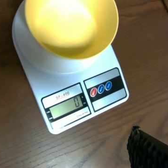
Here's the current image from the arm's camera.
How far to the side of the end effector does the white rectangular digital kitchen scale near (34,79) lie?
42 millimeters to the left
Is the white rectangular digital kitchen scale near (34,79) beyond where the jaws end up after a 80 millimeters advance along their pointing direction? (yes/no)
yes
